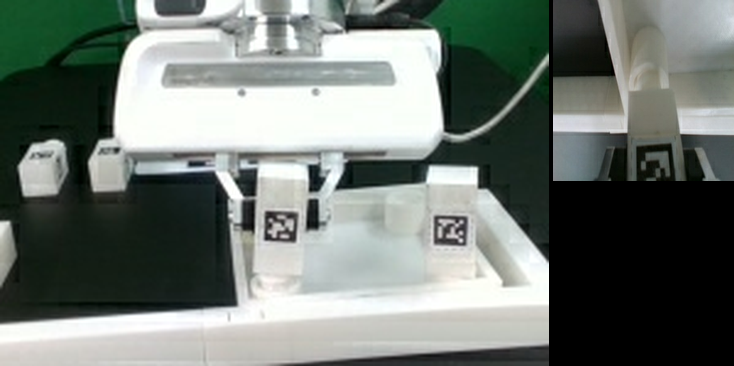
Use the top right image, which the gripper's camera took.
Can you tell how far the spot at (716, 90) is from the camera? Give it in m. 0.127 m
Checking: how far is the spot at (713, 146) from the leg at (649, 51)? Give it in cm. 18.0 cm
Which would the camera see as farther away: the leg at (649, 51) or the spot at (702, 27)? the spot at (702, 27)
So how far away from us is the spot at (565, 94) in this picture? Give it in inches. 5.7 in
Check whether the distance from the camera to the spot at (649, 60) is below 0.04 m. no
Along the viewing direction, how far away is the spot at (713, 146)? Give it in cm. 21.4 cm
